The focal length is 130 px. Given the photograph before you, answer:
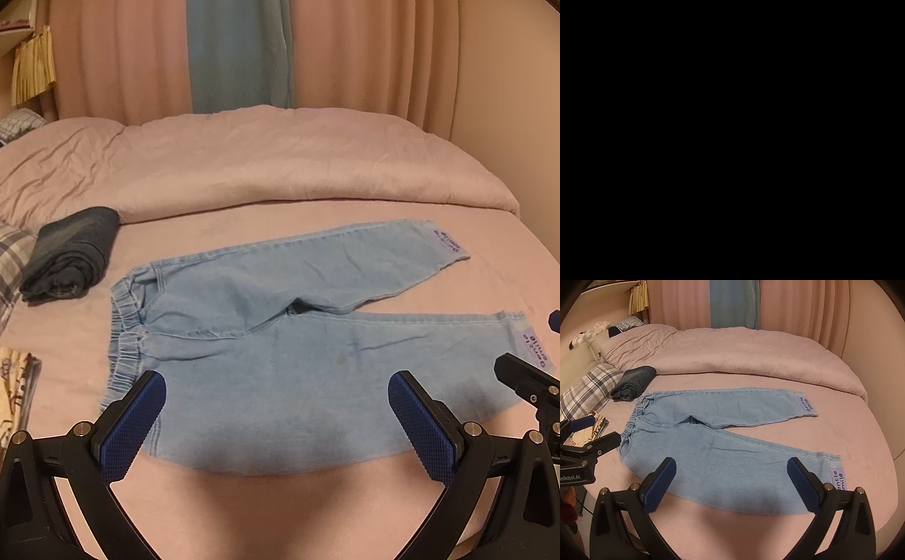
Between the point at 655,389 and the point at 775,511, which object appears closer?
the point at 775,511

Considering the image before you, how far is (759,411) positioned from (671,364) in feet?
1.605

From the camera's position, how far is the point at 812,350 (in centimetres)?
66.0

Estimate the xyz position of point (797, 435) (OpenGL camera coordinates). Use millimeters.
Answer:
(184, -44, -347)

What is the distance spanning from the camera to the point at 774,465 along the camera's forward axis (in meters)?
0.291

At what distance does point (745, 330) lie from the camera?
2.936 ft

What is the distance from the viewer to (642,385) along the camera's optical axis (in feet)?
1.640

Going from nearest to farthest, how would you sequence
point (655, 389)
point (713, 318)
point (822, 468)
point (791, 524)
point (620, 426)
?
point (791, 524) < point (822, 468) < point (620, 426) < point (655, 389) < point (713, 318)

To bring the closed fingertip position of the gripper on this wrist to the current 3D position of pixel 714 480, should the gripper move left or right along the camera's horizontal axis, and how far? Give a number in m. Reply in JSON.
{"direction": "left", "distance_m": 0.043}

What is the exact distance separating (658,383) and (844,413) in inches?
33.51

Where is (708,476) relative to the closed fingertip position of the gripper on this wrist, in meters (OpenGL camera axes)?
(-0.055, -0.088, -0.146)

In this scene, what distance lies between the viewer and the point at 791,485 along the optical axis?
25.2cm

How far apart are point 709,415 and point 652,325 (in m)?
1.195

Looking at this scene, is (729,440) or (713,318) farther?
(713,318)

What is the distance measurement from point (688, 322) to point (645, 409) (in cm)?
121.8

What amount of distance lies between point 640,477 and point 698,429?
8.47 inches

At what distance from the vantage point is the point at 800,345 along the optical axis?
72.3 centimetres

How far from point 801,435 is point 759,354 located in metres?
0.417

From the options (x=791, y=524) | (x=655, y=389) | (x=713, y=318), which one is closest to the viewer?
(x=791, y=524)

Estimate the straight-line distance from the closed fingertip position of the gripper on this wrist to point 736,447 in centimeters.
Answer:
19.9

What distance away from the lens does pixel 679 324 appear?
3.546 feet

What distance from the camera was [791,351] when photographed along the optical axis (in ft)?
1.988

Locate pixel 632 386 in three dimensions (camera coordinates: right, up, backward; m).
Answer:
(-0.445, 0.151, -0.449)

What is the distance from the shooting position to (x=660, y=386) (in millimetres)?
533

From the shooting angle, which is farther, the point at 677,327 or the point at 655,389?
the point at 677,327

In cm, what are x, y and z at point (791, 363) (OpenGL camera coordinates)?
(26.1, 24.9, -50.7)

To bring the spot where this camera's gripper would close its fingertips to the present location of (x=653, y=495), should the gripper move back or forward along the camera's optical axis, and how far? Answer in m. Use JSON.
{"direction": "back", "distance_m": 0.062}
